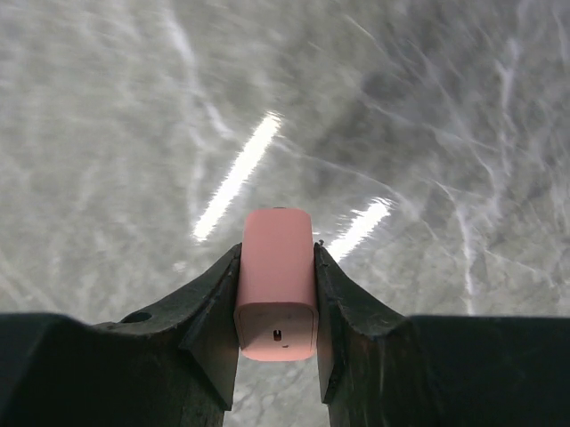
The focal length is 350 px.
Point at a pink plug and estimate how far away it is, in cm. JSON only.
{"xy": [276, 315], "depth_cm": 11.6}
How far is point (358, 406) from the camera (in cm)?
6.3
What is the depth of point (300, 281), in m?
0.118
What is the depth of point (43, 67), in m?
0.185
